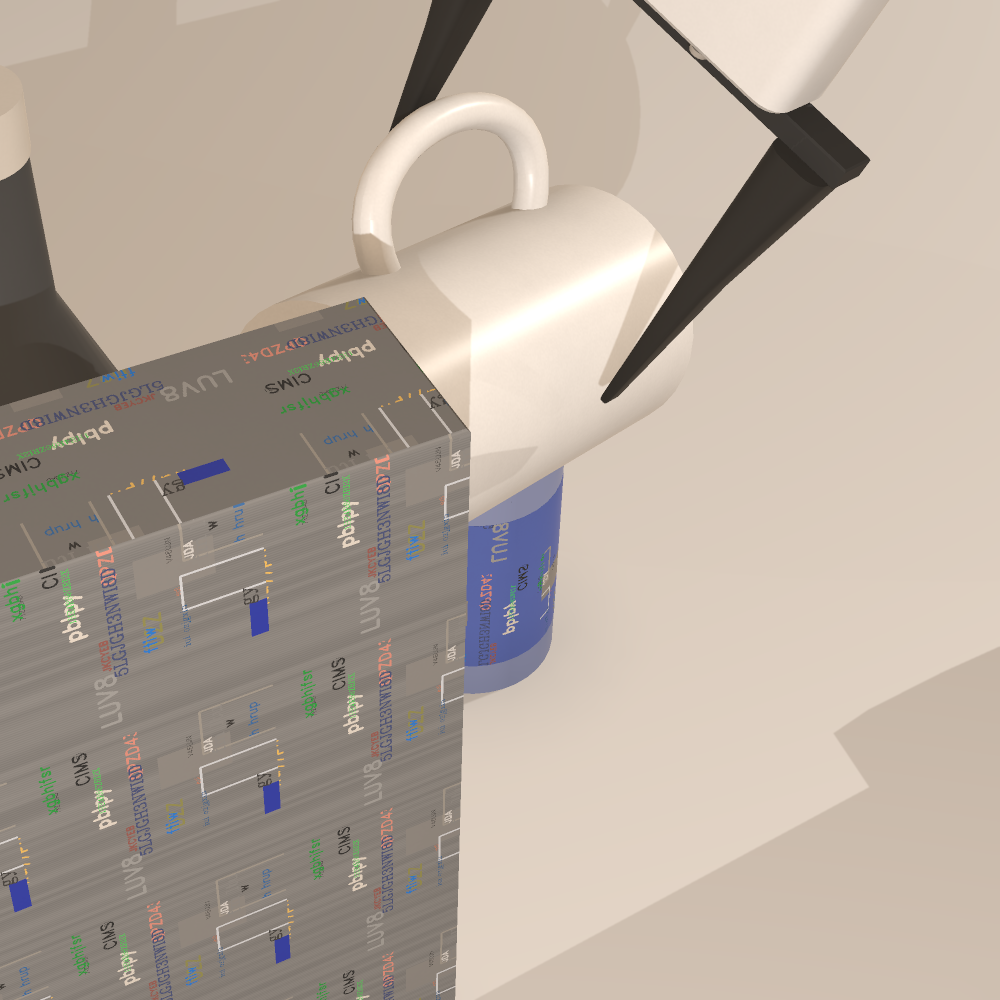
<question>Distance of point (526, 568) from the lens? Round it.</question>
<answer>29 in</answer>
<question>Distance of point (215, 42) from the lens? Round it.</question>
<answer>43 in</answer>
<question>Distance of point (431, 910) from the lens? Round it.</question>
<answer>21 in</answer>
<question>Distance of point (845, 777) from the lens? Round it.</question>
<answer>29 in</answer>
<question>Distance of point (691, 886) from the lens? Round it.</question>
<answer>28 in</answer>
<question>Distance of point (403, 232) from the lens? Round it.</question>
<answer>38 in</answer>
